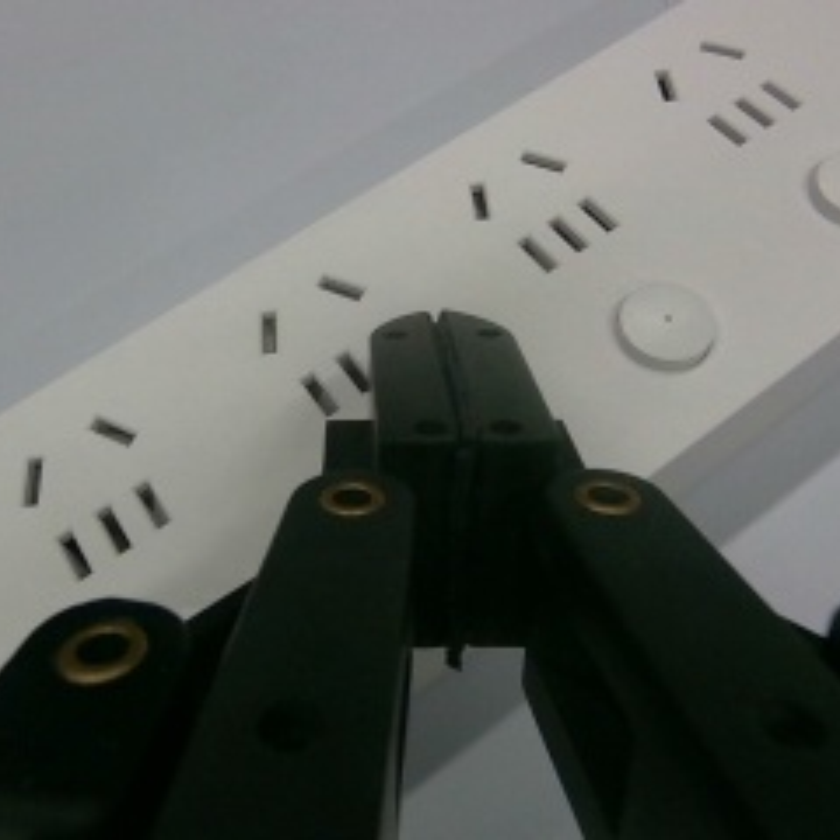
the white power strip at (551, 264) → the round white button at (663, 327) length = 2.1cm
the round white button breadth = 1.5cm
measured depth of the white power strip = 12.2cm
